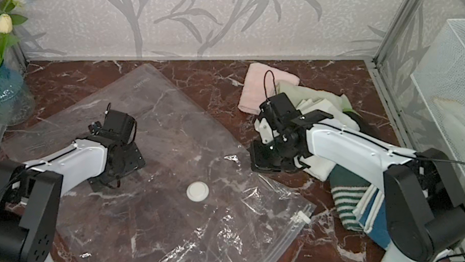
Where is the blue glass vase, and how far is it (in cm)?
(2, 92), 98.8 cm
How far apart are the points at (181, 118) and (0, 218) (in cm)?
64.3
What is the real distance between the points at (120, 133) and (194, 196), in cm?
25.9
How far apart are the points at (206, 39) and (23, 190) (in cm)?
81.3
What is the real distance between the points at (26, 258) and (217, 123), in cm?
63.7
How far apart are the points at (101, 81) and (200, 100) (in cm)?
32.3
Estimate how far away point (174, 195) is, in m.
0.94
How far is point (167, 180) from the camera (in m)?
0.96
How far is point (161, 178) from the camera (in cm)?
96.6
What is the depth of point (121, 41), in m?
1.22
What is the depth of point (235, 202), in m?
0.93
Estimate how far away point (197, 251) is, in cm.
84.2
